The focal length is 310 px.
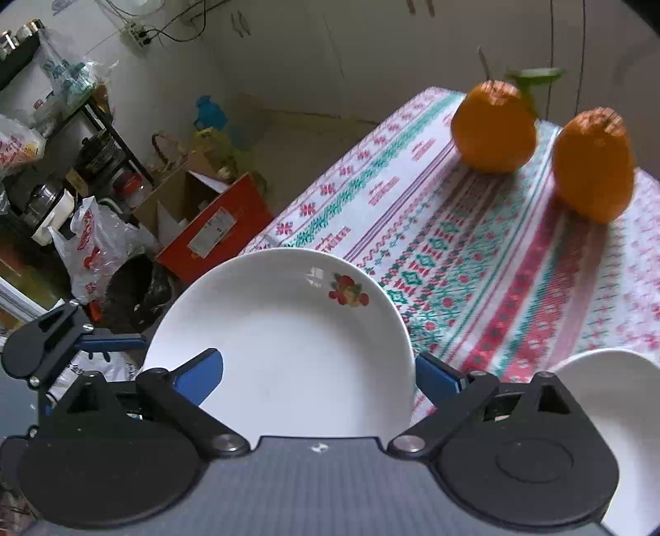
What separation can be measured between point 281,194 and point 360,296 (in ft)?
3.521

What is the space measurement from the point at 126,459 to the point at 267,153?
1480 mm

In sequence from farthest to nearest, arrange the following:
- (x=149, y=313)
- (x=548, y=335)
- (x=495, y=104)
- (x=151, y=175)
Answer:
(x=151, y=175) → (x=149, y=313) → (x=495, y=104) → (x=548, y=335)

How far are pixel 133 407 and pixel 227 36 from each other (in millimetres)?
1620

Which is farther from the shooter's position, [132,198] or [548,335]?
[132,198]

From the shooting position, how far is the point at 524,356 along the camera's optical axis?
156mm

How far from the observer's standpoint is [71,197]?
2.874 ft

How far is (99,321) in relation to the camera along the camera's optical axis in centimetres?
85.3

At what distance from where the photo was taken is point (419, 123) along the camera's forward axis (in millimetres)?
294

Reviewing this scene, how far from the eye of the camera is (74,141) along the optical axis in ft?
3.149

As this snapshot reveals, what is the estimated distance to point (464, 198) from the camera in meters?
0.229

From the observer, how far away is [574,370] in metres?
0.117

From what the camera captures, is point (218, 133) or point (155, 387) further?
point (218, 133)

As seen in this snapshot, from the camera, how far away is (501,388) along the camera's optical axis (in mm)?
81

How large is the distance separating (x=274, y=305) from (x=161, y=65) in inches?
63.29

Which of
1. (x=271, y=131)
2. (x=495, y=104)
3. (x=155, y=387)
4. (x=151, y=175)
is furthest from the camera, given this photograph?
(x=271, y=131)

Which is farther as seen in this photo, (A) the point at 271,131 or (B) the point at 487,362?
(A) the point at 271,131

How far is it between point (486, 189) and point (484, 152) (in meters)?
0.033

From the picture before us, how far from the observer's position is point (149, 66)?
1042mm

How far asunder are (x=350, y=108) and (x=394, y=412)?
1.248 m

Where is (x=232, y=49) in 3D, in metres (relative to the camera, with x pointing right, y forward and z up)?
(-0.428, 1.131, 1.146)

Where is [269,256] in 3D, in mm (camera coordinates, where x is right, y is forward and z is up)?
(-31, 187, 17)

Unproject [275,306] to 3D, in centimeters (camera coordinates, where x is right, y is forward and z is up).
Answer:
(-2.9, 19.5, -1.5)
